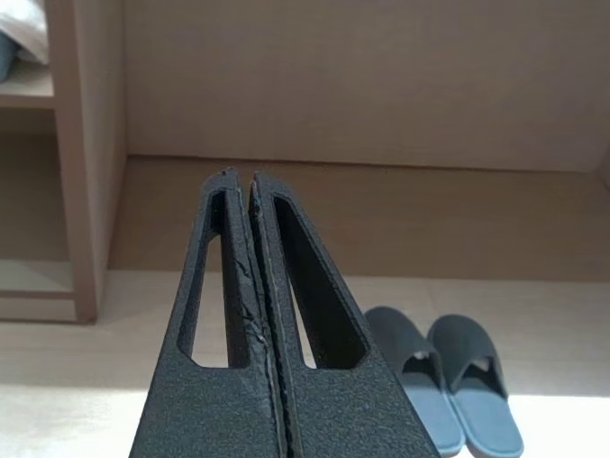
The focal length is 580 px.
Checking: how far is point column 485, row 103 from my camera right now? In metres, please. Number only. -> 1.40
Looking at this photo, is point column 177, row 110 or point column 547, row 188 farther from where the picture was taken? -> point column 547, row 188
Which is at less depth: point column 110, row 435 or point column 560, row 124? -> point column 110, row 435
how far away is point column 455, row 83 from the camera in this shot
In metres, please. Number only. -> 1.36
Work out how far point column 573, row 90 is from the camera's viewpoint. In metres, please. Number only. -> 1.42
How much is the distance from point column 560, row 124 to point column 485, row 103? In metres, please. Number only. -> 0.20
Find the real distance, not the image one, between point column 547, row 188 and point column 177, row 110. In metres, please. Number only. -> 0.89
